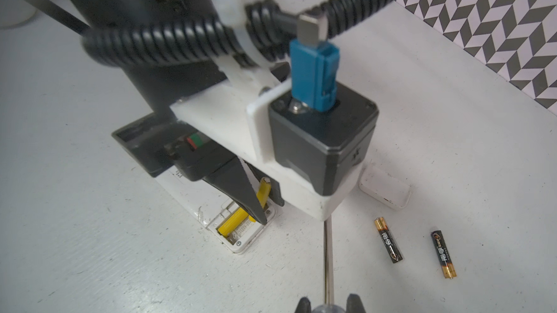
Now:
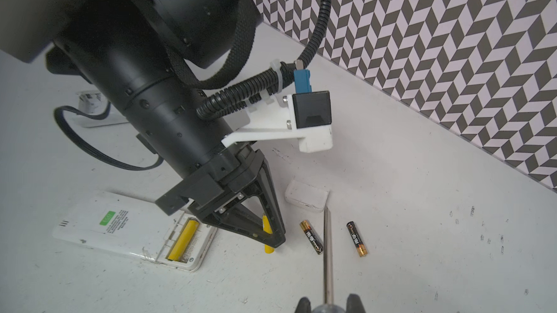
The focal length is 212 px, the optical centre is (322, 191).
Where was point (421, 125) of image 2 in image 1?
[536, 118]
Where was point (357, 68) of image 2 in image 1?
[457, 33]
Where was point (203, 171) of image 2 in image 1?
moved
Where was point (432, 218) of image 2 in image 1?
[543, 246]
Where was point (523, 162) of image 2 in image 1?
out of view
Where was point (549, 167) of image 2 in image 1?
out of view
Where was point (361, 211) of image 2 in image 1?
[450, 219]
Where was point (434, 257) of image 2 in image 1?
[543, 298]
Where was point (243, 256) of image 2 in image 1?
[306, 246]
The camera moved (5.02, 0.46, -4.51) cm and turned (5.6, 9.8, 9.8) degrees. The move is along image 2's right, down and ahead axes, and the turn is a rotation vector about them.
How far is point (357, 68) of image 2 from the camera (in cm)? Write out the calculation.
In image 1: (457, 33)
Lens distortion: small, but non-square pixels can throw off triangulation
Depth by eye ≈ 50.7 cm
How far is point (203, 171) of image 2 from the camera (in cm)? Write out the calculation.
In image 1: it moved, so can't triangulate
Depth by eye ≈ 14.5 cm
